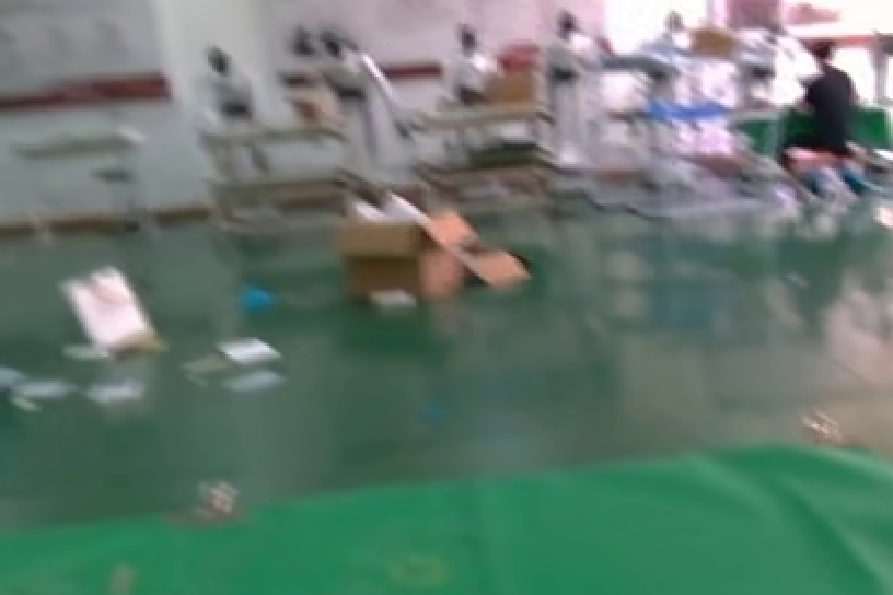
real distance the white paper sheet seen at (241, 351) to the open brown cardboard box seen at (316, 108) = 3031 mm
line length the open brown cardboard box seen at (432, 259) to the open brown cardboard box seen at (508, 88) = 2818 mm
